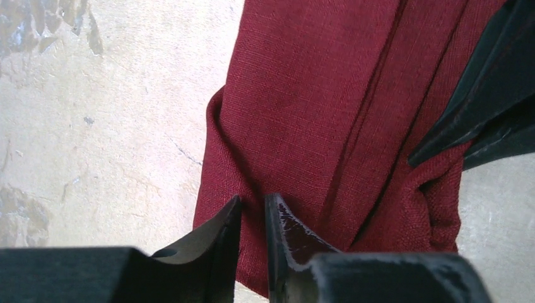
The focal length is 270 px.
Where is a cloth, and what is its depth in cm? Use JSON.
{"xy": [327, 105], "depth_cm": 14.5}
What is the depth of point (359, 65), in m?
0.138
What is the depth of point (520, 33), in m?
0.072
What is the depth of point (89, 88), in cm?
21.5
